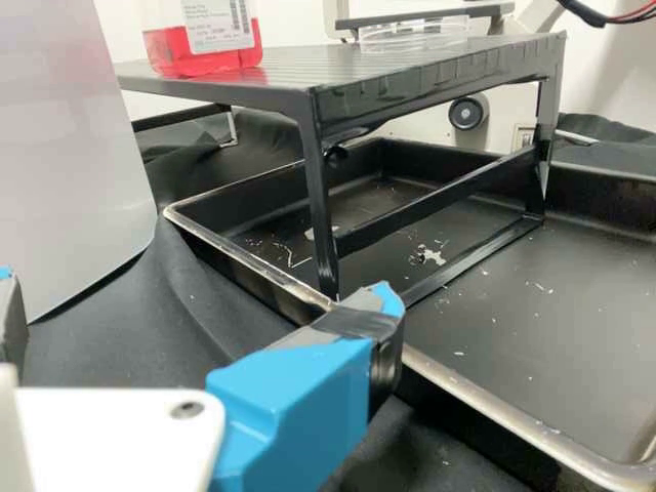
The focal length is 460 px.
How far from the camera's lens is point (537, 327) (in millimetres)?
279

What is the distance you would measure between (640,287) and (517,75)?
0.161m

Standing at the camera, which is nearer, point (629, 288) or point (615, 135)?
point (629, 288)

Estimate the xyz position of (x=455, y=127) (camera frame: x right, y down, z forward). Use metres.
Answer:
(0.146, -0.135, 0.517)

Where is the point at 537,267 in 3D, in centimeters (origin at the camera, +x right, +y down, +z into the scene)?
(15.5, 1.4, 33.7)

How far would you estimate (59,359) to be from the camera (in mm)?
300

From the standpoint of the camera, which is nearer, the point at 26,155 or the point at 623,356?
the point at 623,356

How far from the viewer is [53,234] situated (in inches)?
13.17

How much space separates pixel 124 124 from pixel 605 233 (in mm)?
394

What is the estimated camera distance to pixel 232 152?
0.721 meters

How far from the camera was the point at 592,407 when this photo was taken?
22.5 centimetres

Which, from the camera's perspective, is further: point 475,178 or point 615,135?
point 615,135

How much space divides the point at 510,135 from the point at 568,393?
355mm

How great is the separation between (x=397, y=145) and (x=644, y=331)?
1.041 ft

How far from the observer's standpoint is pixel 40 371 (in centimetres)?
29.1

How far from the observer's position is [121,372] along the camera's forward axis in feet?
0.923

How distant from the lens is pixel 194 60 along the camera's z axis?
0.329 m
